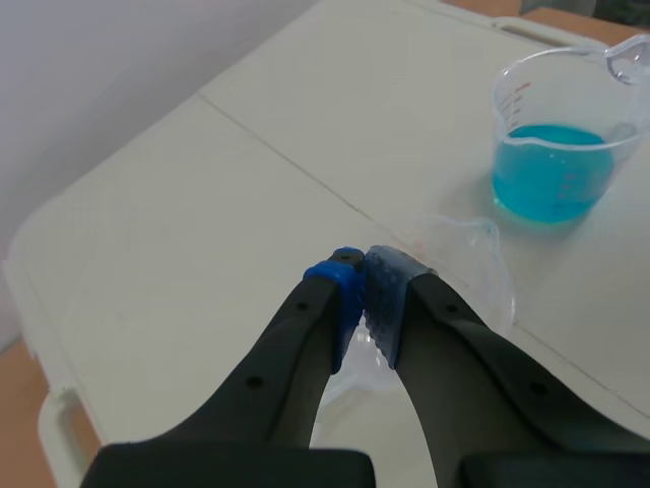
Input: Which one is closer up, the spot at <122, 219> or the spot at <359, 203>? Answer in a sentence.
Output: Of the spot at <122, 219> and the spot at <359, 203>, the camera is closer to the spot at <359, 203>.
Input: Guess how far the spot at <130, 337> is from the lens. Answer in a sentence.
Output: In camera coordinates, the spot at <130, 337> has a depth of 323 mm.
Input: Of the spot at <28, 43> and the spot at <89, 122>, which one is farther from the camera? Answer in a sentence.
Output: Comparing the spot at <28, 43> and the spot at <89, 122>, the more distant object is the spot at <89, 122>.
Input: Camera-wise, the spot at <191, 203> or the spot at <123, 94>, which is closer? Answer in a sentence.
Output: Out of the spot at <191, 203> and the spot at <123, 94>, closest to the camera is the spot at <191, 203>.
